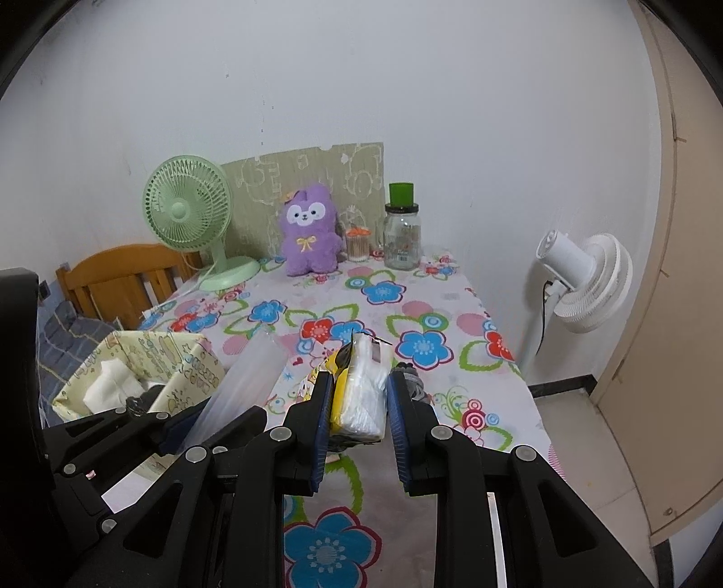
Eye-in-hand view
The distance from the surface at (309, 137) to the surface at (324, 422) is 68.6cm.
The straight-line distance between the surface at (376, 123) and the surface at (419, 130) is 10.5cm.
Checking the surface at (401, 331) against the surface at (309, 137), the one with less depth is the surface at (401, 331).
